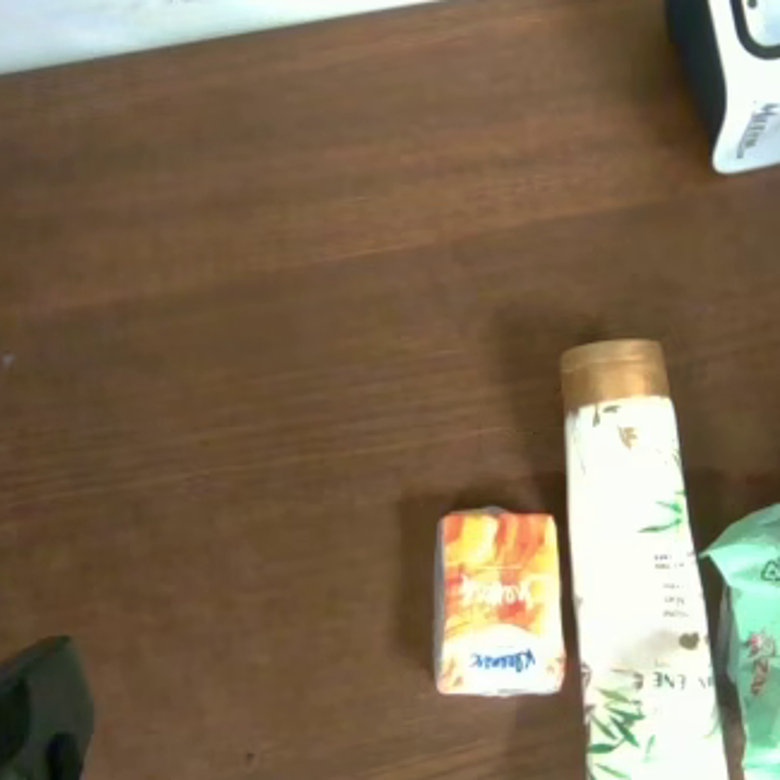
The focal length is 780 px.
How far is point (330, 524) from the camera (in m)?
0.370
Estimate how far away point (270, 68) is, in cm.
43.5
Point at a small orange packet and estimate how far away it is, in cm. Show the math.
Pixel: (502, 658)
Edges: (500, 512), (500, 694)
Size in pixels = 694 - 512 = 182 px
Real size ≈ 7.7 cm
Distance from the camera = focal length · real size / size in pixels = 780 · 7.7 / 182 = 33.0 cm
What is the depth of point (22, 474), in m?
0.374
